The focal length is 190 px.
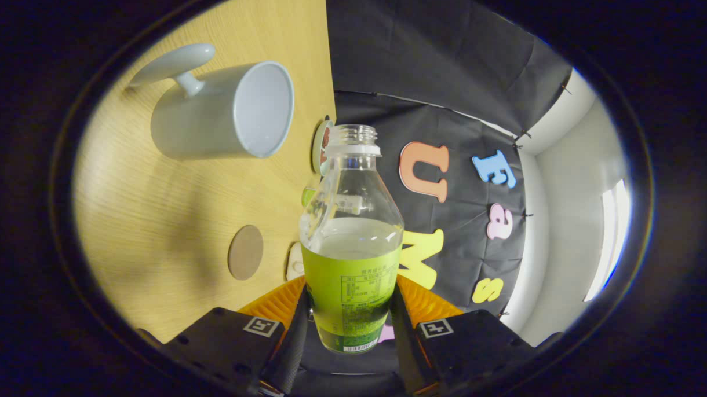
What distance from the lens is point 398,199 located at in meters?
0.830

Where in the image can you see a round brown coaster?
[246, 252]

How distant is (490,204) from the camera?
883 millimetres

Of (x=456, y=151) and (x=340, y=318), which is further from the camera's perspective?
(x=456, y=151)

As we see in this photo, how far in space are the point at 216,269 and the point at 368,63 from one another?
1.084m

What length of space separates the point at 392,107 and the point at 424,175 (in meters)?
0.474

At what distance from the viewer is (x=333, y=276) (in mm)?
88

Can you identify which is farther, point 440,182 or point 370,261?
point 440,182

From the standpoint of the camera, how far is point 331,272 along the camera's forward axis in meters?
0.088

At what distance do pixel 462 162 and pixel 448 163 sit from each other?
4.06 inches

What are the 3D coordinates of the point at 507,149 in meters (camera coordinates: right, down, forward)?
(1.138, -0.425, 0.974)

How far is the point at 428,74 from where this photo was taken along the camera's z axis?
72.2cm

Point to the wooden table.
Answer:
[168, 220]

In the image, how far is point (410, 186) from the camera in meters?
0.846

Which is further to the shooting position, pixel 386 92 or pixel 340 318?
pixel 386 92

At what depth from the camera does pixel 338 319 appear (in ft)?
0.312

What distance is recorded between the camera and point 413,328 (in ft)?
0.209

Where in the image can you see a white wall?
(574,220)

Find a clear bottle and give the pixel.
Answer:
(352, 245)

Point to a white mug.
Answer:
[223, 111]

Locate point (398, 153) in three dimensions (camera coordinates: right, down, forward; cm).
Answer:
(21.7, -25.0, 86.6)

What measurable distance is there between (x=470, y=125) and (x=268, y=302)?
1350 mm
